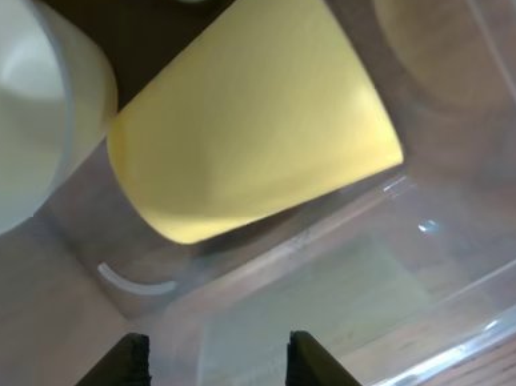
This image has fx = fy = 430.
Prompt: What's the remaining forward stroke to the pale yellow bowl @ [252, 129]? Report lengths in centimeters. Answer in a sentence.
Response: The forward distance from the fingertips along the approach axis to the pale yellow bowl @ [252, 129] is 5.3 centimeters.

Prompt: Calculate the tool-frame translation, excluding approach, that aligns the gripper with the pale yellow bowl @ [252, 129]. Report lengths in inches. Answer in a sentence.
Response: The sideways and vertical offset from the gripper's axis to the pale yellow bowl @ [252, 129] is 0.6 inches to the right and 1.4 inches up.

